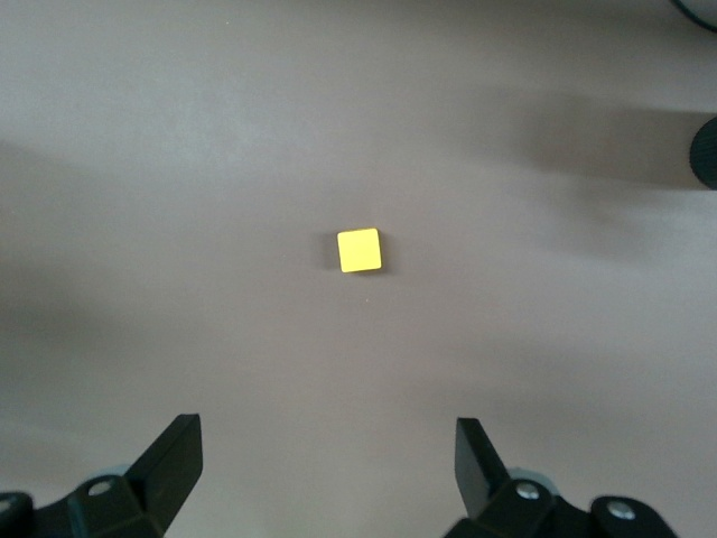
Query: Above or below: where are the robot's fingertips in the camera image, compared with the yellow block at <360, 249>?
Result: Below
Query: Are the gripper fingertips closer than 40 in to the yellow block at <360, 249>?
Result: Yes
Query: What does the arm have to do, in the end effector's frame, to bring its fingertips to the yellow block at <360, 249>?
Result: 0.5 in to the right, then 1.7 in up, then 15.3 in forward
